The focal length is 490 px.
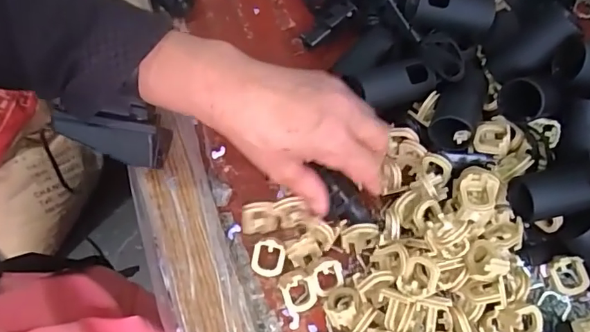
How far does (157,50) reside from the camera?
0.897ft

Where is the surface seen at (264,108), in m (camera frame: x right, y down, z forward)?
(-0.018, -0.033, 0.283)

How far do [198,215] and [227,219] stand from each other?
0.025 metres

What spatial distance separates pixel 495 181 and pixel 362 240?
98 mm

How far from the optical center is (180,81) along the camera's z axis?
27.8cm

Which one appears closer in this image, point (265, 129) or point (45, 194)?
point (265, 129)

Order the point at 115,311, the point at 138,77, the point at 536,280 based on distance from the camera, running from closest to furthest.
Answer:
1. the point at 138,77
2. the point at 536,280
3. the point at 115,311

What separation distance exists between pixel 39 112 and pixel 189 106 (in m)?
0.638

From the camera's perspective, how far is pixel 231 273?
31.8cm

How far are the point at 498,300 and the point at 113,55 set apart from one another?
0.268m

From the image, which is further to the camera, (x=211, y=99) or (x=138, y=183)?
(x=138, y=183)

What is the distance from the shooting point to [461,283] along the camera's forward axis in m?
0.315

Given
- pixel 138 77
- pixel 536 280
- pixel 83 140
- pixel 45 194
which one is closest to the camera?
pixel 138 77

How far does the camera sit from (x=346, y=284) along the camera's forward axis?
332 mm

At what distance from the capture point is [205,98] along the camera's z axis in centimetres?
28.0

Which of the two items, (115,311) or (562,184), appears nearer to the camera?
(562,184)

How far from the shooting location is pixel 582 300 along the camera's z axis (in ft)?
1.092

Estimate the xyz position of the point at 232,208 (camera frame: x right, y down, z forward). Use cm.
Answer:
(-4.4, 3.0, 35.1)

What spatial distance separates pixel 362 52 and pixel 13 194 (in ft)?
2.496

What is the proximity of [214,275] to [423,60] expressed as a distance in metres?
0.212

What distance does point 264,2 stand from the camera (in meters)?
0.437

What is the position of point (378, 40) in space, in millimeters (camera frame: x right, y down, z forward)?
(66, -99, 390)

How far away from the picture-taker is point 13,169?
0.864m
